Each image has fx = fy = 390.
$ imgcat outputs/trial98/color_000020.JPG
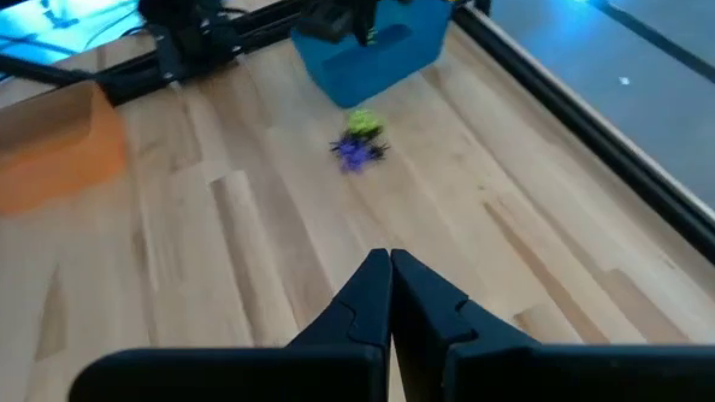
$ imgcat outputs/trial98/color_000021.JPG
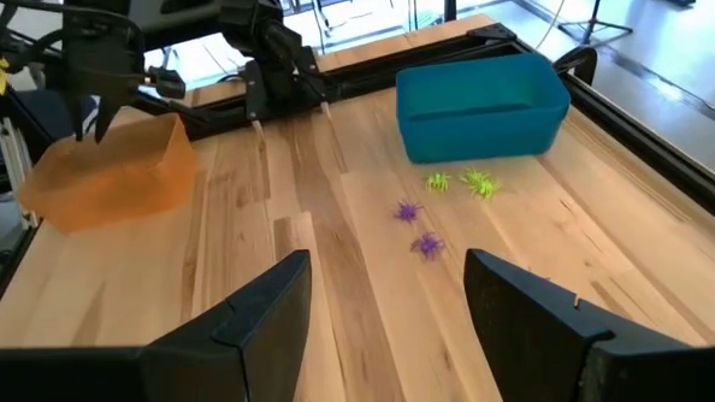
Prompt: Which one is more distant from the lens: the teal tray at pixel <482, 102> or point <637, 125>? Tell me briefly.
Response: The teal tray at pixel <482, 102> is deeper.

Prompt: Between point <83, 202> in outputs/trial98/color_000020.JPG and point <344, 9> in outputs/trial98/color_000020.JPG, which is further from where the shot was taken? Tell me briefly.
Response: It's point <83, 202> in outputs/trial98/color_000020.JPG.

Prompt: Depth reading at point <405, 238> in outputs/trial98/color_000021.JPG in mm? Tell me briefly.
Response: Its depth is about 398 mm.

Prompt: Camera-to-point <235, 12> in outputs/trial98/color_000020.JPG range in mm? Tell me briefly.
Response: Roughly 637 mm.

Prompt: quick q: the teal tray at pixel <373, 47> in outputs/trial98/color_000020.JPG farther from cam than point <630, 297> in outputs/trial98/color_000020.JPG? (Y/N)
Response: Y.

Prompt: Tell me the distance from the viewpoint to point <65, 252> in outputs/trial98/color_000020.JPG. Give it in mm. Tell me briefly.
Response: Roughly 454 mm from the viewpoint.

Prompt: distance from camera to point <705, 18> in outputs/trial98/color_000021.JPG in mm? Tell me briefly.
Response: It's 2262 mm away.

